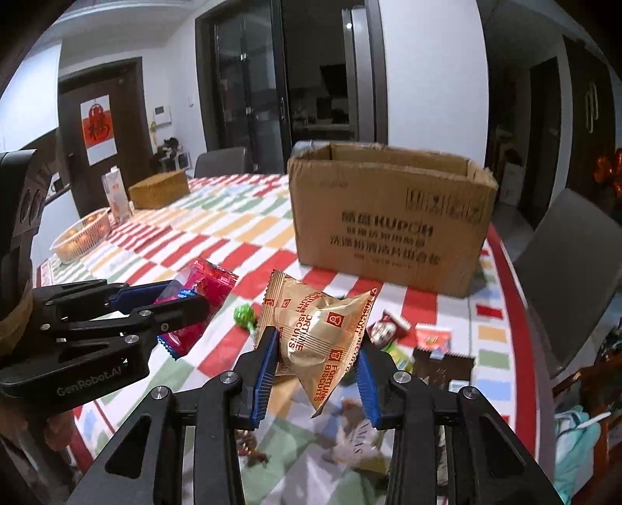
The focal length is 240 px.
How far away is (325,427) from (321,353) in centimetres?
10.3

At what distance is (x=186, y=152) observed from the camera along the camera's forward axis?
188.3 centimetres

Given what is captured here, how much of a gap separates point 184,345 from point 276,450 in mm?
106

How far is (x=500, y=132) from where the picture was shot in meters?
2.29

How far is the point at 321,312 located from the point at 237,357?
15.1 cm

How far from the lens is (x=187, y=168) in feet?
6.35

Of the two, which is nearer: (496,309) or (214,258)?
(496,309)

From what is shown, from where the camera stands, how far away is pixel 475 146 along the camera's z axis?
974 mm

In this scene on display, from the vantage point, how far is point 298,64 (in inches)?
105.99

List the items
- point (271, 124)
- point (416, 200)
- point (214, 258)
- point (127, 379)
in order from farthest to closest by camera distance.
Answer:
point (271, 124) → point (214, 258) → point (416, 200) → point (127, 379)

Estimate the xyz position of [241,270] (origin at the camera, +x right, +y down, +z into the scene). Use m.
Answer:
(-0.106, 0.004, 0.339)

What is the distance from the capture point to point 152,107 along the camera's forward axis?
1.52m

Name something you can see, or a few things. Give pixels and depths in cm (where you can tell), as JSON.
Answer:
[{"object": "cardboard box", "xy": [389, 225], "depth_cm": 24.2}, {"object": "clear plastic basket", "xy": [84, 237]}, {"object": "small red packet", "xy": [387, 330], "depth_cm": 21.2}, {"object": "carton", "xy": [117, 196], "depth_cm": 57.6}, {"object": "woven box", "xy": [159, 188], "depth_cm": 63.2}, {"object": "gold biscuit packet", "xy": [319, 334], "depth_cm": 10.5}]

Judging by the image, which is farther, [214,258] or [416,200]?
[214,258]

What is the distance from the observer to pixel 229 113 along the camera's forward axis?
5.333 feet

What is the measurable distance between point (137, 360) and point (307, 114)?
161.13 inches

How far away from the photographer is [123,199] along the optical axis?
0.60 m

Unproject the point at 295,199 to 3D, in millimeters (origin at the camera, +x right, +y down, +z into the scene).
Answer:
(-23, -80, 273)
